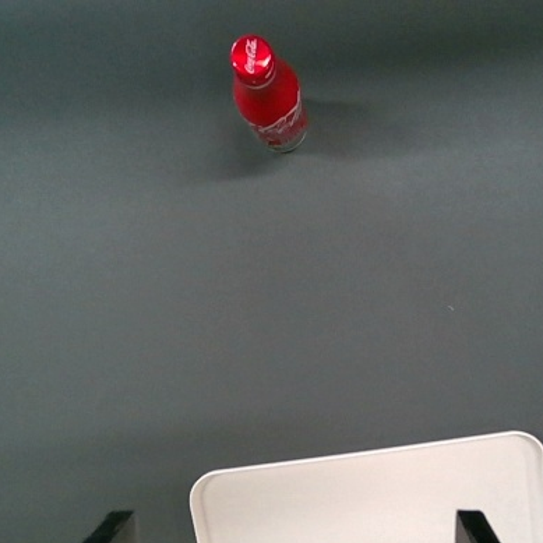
I need to point straight at the coke bottle located at x=268, y=98. How much left/right, how much up/down (cm)? Answer in JSON. Use signs: + is right and up. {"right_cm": -3.3, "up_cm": 19.5}
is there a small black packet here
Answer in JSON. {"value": false}
